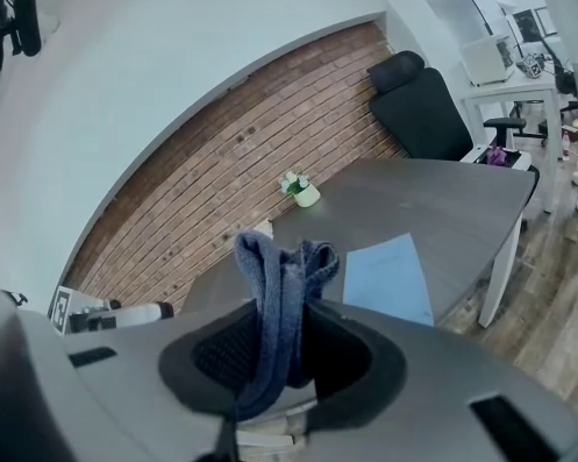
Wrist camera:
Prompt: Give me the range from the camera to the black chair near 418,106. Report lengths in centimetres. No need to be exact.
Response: I'd say 66 centimetres.

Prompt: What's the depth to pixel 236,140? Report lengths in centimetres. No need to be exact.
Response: 77 centimetres.

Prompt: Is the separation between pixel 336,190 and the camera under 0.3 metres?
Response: No

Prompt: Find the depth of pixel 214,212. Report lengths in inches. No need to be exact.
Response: 35 inches from the camera.

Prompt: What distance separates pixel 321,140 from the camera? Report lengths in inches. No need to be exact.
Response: 33 inches, roughly.

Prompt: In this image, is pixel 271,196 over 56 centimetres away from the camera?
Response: Yes

